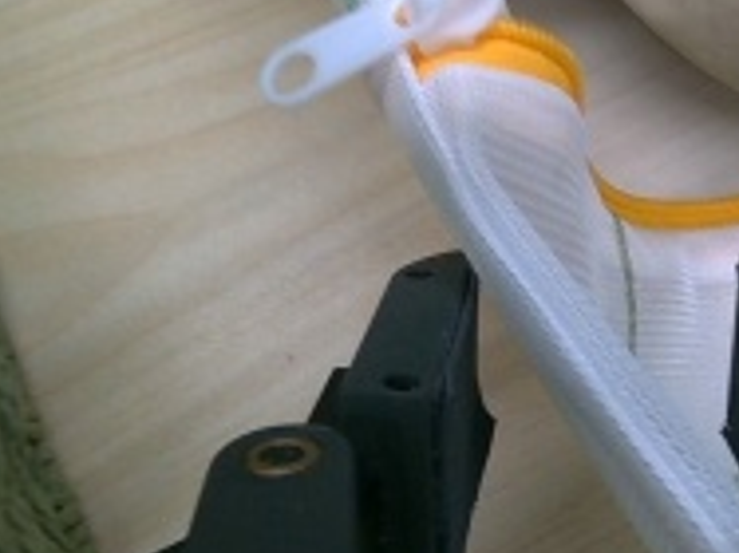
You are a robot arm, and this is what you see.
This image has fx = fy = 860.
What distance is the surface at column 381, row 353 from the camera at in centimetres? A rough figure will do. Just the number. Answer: 8
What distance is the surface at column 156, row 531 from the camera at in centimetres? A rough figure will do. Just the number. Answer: 14
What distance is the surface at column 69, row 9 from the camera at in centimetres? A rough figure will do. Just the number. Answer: 18
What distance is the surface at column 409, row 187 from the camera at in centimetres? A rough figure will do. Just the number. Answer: 16
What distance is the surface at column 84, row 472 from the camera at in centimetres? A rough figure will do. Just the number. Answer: 15
